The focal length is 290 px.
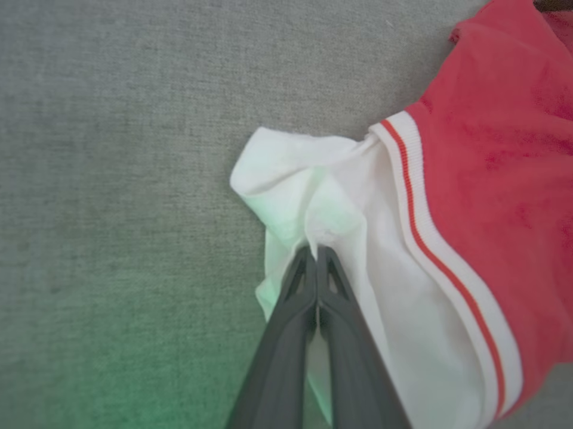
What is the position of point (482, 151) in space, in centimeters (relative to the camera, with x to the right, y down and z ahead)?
(10.1, -3.2, 13.9)

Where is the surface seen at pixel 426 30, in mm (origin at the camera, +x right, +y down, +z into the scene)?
(76, -102, 148)

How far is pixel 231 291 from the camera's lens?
0.101 meters

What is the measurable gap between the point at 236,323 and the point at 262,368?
0.041m

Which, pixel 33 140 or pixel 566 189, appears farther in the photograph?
pixel 566 189

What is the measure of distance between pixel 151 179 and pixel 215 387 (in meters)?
0.071

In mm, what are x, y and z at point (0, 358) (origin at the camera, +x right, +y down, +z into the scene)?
(-80, 41, 87)

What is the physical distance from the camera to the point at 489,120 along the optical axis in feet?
0.461

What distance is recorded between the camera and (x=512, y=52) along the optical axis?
142 millimetres

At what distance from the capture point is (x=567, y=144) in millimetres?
149

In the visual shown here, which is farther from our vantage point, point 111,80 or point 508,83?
point 508,83

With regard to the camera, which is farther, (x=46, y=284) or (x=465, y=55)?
(x=465, y=55)

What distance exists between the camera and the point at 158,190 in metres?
0.103

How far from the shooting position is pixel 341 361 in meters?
0.062

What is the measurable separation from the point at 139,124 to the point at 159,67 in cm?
2.5

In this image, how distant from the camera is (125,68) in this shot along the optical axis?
4.34 inches

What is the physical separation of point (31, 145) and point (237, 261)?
75 mm

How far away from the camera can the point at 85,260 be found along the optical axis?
0.313ft

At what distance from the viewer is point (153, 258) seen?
0.099 metres

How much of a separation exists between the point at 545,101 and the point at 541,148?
34 millimetres

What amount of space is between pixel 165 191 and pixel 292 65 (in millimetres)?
74
